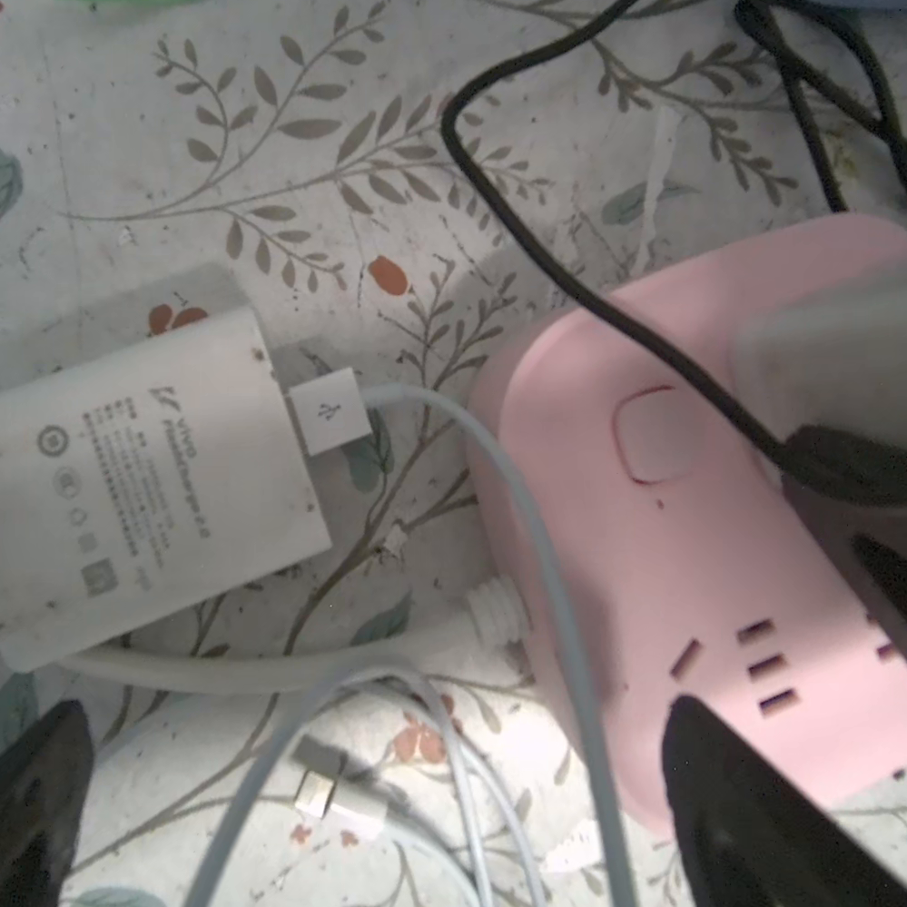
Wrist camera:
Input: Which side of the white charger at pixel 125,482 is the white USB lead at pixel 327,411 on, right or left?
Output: right
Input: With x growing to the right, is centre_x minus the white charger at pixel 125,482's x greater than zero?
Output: yes
